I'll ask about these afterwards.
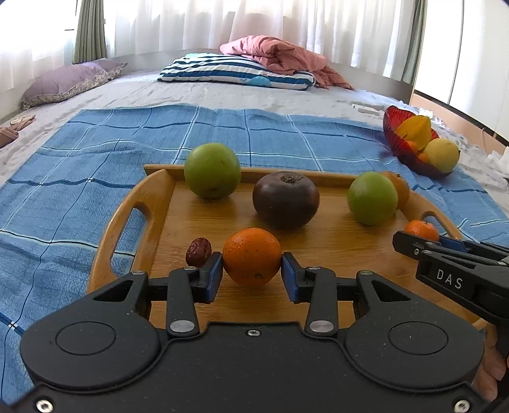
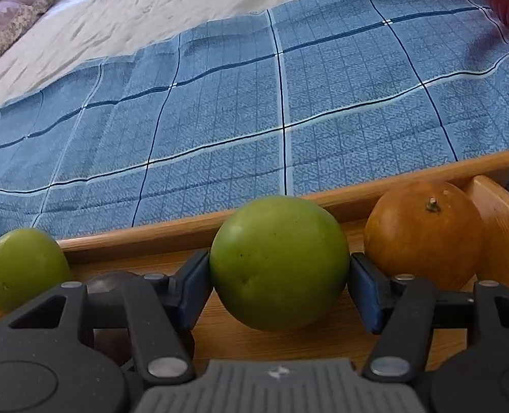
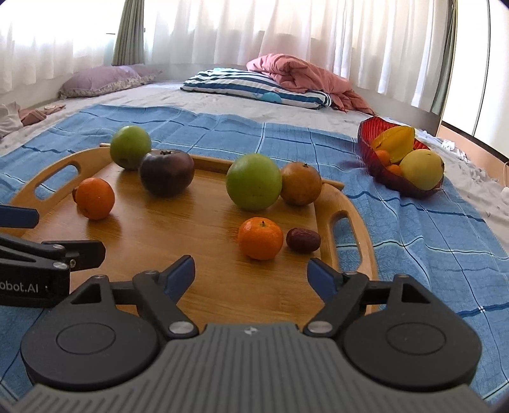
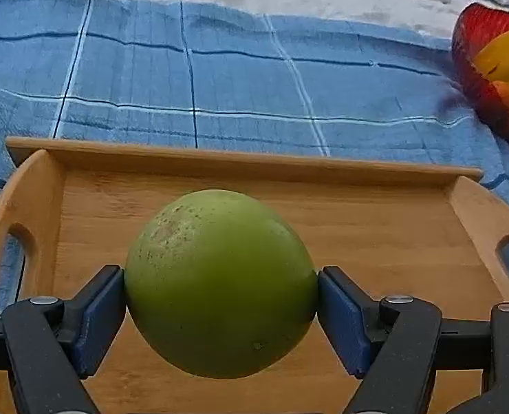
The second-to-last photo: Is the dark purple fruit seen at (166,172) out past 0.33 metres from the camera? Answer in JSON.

{"answer": false}

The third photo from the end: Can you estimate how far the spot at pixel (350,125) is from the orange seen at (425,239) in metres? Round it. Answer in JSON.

{"answer_m": 0.14}

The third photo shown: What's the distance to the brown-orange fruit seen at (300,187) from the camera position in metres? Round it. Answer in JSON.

{"answer_m": 0.25}

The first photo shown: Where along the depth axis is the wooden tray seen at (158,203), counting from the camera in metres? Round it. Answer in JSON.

{"answer_m": 0.23}

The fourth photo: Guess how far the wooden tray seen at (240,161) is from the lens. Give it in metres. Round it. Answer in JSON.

{"answer_m": 0.36}

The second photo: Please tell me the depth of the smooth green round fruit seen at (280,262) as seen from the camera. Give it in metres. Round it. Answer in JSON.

{"answer_m": 0.12}

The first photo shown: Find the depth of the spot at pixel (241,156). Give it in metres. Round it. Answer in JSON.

{"answer_m": 0.36}

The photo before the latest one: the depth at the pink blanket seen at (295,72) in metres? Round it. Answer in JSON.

{"answer_m": 0.95}

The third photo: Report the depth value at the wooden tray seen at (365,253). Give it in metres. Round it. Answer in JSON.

{"answer_m": 0.17}

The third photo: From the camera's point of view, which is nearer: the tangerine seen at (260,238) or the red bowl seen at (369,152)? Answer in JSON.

{"answer": "tangerine"}

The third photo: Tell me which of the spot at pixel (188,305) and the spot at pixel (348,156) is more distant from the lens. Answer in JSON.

{"answer": "spot at pixel (348,156)"}

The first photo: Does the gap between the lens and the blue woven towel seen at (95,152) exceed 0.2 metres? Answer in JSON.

{"answer": true}

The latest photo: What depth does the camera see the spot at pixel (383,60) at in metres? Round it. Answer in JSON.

{"answer_m": 0.58}

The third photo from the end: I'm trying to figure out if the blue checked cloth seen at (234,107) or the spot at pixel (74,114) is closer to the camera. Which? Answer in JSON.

{"answer": "blue checked cloth seen at (234,107)"}

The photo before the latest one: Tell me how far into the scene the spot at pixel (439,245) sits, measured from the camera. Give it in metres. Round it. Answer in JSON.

{"answer_m": 0.25}

